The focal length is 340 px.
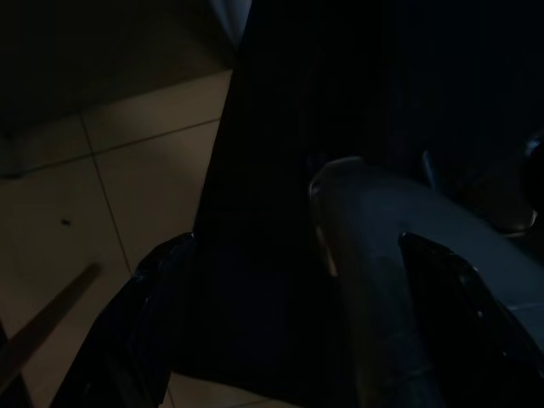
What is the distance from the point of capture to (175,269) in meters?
0.097

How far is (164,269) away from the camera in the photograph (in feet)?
0.296

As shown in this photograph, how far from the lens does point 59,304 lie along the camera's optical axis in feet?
1.783

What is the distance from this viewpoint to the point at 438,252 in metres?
0.096

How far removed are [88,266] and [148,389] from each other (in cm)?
73.4

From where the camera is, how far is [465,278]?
0.268ft

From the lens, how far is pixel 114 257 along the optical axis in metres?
0.700

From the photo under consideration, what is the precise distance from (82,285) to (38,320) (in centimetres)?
13.0

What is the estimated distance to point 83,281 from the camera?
24.33 inches

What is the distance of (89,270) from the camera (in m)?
0.655

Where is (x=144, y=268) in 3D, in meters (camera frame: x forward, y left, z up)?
(0.089, 0.034, -0.016)

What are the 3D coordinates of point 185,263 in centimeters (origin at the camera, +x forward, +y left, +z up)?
(10.9, 2.8, -1.9)

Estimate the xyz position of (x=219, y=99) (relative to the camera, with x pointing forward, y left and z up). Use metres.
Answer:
(0.650, 0.103, 0.206)

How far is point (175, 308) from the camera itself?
9.6 cm

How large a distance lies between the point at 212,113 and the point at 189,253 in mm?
582
